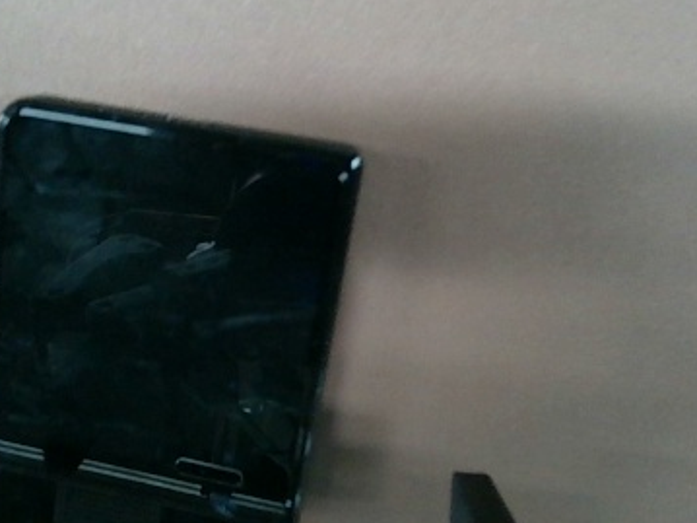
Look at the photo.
What tool-frame translation puts the tip on the small black phone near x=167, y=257?
Answer:
Reaching the small black phone means the fingers travel 0.5 inches to the left, 2.1 inches up and 0.4 inches back.
